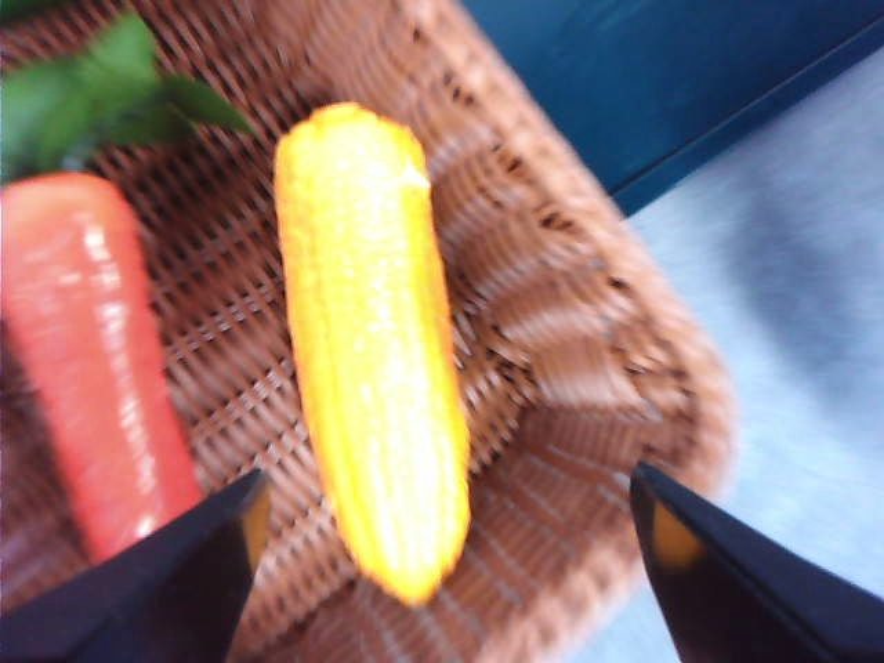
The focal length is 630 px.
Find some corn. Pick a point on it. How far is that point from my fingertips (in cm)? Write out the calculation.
Where the fingertips would meet: at (457, 483), depth ≈ 12.3 cm
Corn: at (369, 346), depth ≈ 16.3 cm
Ahead = object depth - fingertip depth = 16.3 - 12.3 = 4.0 cm
Right of the fingertips ≈ -2.3 cm
Down from the fingertips ≈ -2.6 cm
Straight-line distance = √(ahead² + right² + down²) = √(4.0² + (-2.3)² + (-2.6)²) = 5.3 cm
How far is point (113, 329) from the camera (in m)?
0.164
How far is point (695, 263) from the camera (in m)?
0.243
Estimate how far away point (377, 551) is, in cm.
16.7
